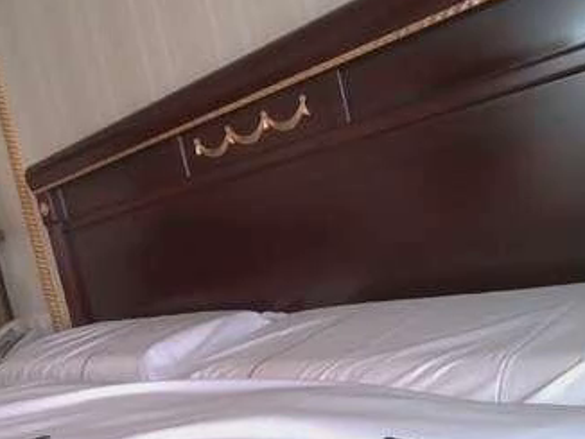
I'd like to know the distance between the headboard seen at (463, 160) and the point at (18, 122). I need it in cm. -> approx 159.0 centimeters
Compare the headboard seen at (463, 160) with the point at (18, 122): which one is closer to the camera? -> That would be the headboard seen at (463, 160).
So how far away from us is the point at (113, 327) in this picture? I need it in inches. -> The camera is 68.8 inches from the point at (113, 327).
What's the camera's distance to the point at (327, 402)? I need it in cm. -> I'd estimate 59.3 centimeters.
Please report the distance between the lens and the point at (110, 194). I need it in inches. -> About 74.3 inches from the camera.
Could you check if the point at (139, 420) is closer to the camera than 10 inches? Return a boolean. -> False
